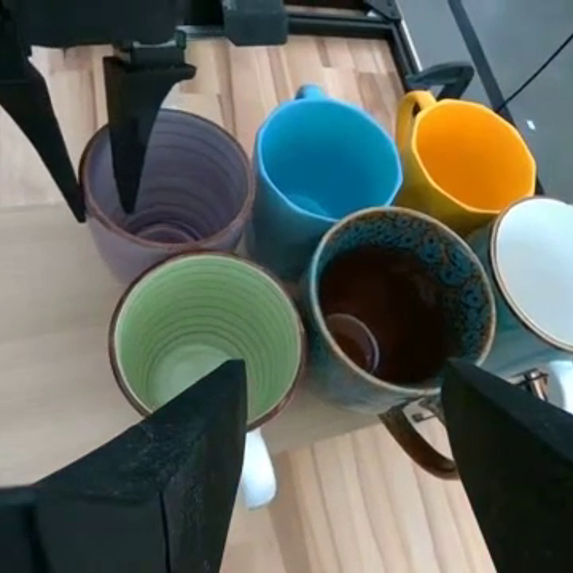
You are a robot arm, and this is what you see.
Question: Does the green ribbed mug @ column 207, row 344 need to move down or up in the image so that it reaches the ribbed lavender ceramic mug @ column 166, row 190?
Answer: up

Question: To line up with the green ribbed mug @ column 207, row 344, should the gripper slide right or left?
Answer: left

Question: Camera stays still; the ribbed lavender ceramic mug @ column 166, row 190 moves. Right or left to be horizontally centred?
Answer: right

